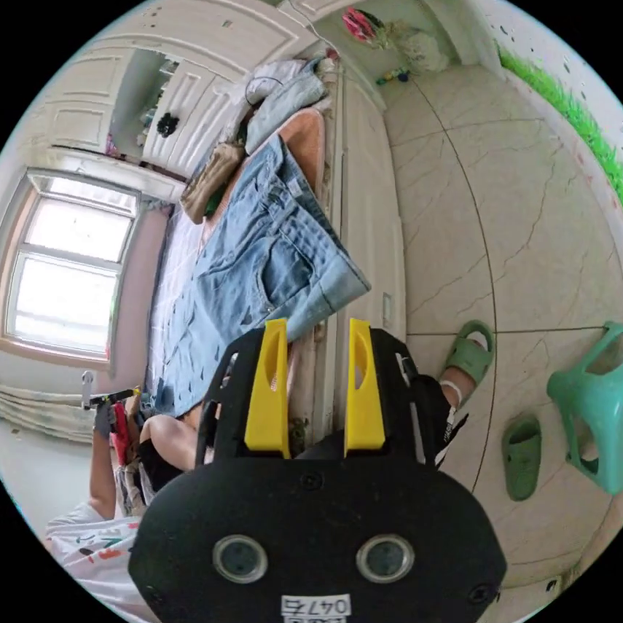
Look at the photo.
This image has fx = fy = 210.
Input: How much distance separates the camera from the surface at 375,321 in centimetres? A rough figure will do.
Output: 49
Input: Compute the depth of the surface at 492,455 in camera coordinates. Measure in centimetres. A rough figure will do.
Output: 40
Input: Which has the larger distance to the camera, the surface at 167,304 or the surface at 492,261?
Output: surface at 167,304
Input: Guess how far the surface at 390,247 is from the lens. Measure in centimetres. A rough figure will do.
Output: 62
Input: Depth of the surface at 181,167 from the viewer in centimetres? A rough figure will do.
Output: 141
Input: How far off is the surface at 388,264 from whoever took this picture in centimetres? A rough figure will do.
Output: 59
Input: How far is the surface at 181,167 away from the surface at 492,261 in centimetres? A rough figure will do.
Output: 228
